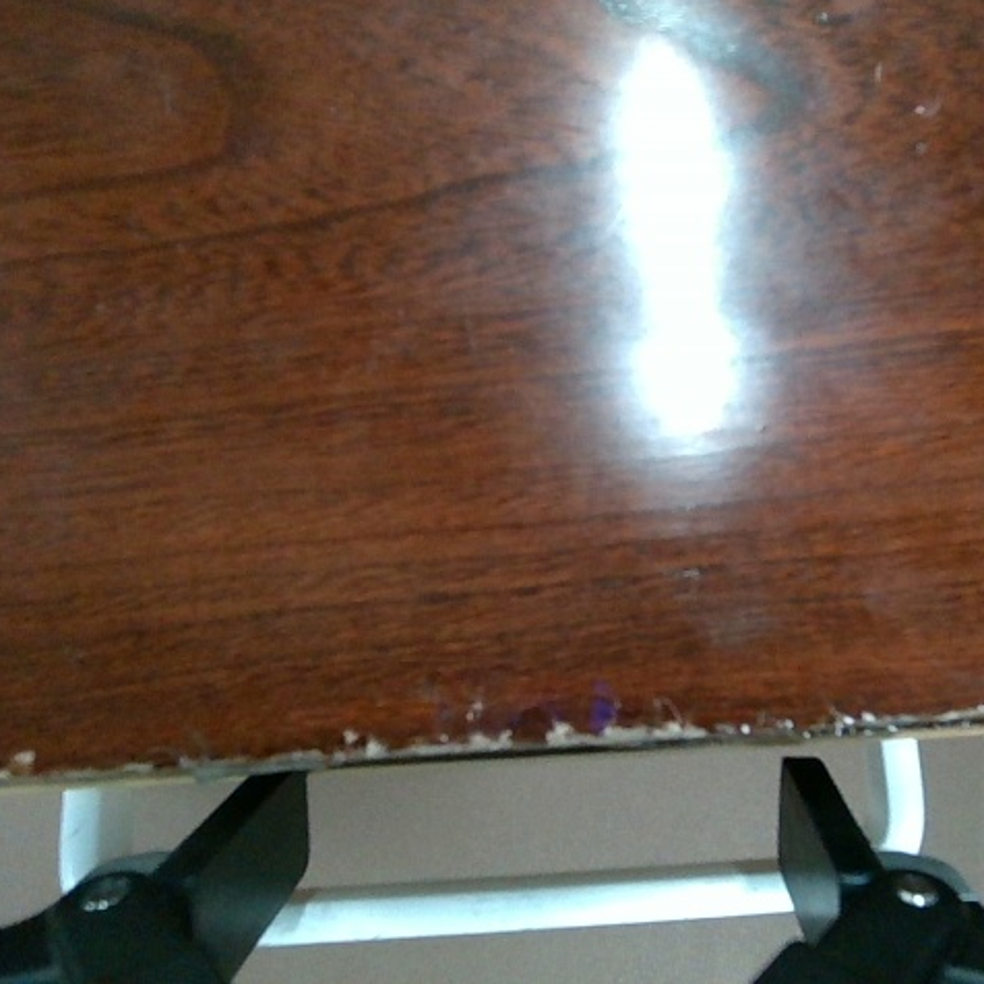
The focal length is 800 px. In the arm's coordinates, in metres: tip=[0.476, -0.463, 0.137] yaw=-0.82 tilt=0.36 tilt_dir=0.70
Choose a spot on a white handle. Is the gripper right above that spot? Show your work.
White handle: pixel (548, 904)
Where the gripper would land: (564, 761)
Offset right in the image ≈ 0.001 m
Offset up in the image ≈ -0.018 m
Image right, in the arm's axes = (cos(yaw), sin(yaw)) = (cos(-0.82), sin(-0.82)) = (0.682, -0.731)
Image up, in the arm's axes = (-sin(yaw), cos(yaw)) = (0.731, 0.682)
Move = offset right * image right + offset up * image up = 0.001 * (0.682, -0.731) + (-0.018) * (0.731, 0.682) = (-0.012, -0.013) m
Goal = tip + move = (0.476, -0.463) + (-0.012, -0.013) = (0.464, -0.476) m
Distance to move = sqrt((-0.012)^2 + (-0.013)^2) = 0.018 m
Lined up (within 0.02 m)? 0.018 < 0.02, so yes
